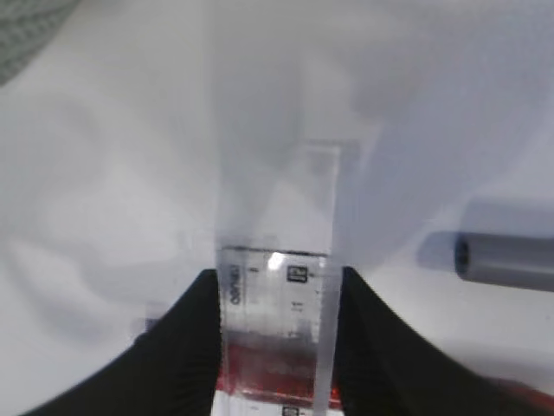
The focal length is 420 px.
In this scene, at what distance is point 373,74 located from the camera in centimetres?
10.2

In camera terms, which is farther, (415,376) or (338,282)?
(338,282)

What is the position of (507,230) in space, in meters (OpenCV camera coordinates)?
(0.060, 0.010, 0.112)

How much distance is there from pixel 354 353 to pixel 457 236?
45mm

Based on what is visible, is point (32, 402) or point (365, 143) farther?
point (32, 402)

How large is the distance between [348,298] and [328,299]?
10 mm

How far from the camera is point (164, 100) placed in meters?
0.109

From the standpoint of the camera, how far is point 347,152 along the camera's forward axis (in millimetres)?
109

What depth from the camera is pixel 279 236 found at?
0.392ft

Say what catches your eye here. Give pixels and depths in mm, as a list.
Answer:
- ruler [277,295]: 106 mm
- red pen [268,364]: 118 mm

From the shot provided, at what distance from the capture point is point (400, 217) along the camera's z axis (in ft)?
0.374

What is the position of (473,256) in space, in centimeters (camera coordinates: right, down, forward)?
(5.0, 1.7, 11.0)

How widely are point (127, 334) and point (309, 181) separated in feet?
0.258

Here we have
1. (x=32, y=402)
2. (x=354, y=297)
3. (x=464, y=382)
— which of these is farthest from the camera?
(x=32, y=402)

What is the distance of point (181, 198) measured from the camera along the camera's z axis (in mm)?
118

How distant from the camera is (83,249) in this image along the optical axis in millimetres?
128

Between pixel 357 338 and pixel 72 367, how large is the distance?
0.107 meters

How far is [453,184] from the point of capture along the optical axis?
0.109 m
